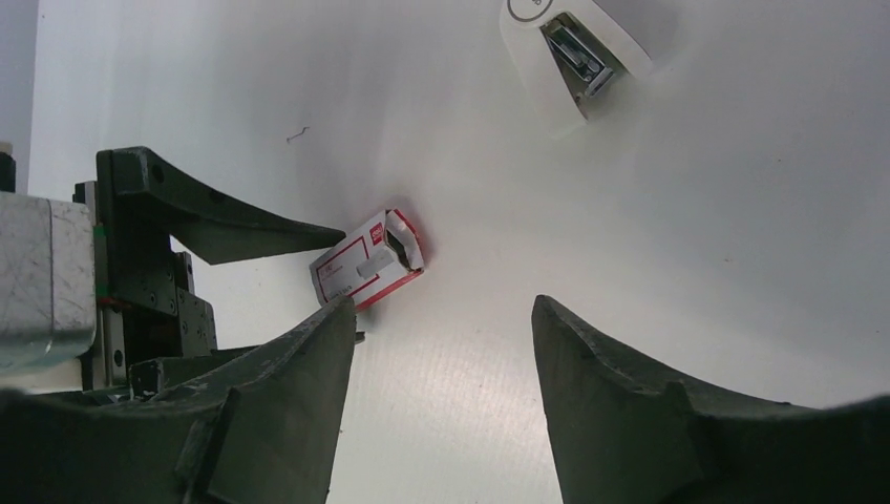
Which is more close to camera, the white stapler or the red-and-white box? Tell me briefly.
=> The white stapler, I think.
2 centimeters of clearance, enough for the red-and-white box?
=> no
